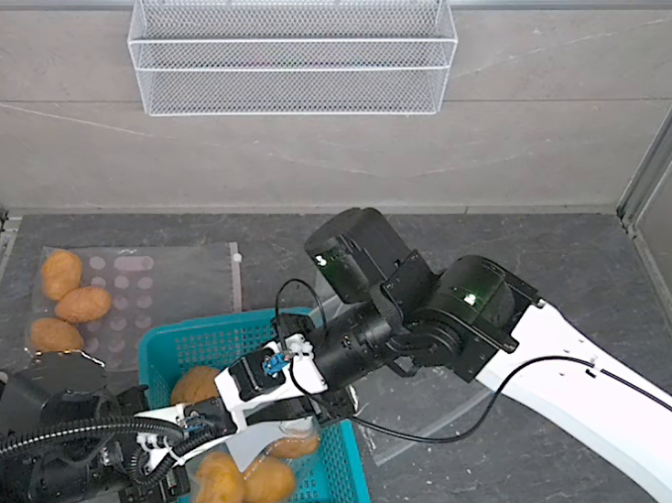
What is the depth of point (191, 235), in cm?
119.9
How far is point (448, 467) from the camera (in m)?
0.927
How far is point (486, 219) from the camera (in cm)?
123.2
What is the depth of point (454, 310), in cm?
47.4
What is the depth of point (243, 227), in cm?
121.3
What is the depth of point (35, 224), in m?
1.226
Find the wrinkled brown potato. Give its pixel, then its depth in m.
(62, 268), 1.085 m
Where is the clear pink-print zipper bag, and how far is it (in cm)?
(94, 304), 104.5 cm
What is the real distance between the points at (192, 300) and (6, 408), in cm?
65.2
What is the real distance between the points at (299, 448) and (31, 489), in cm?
45.2
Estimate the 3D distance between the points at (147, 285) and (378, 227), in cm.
68.8
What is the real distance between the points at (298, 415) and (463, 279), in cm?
18.1
